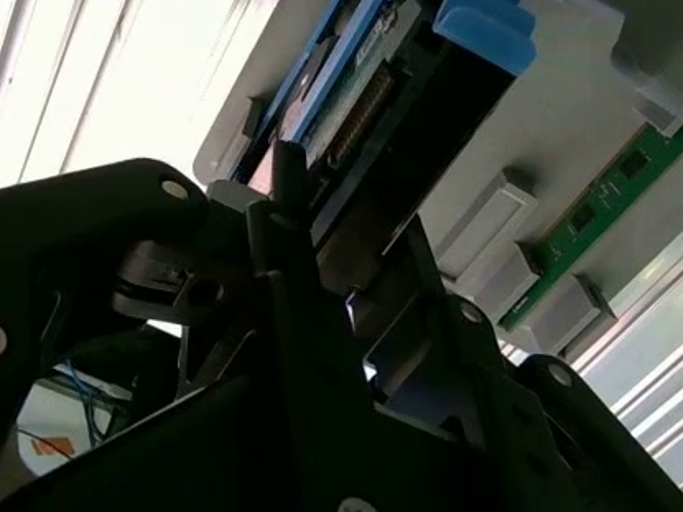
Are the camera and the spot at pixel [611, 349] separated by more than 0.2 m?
yes
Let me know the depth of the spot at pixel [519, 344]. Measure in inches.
Somewhere near 13.4 in.
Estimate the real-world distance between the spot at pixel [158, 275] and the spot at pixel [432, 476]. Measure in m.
The distance is about 0.054 m.
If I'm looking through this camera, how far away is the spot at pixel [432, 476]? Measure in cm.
8.4 cm.
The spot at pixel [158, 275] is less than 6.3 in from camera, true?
yes
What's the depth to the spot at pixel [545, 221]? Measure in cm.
30.1 cm from the camera.
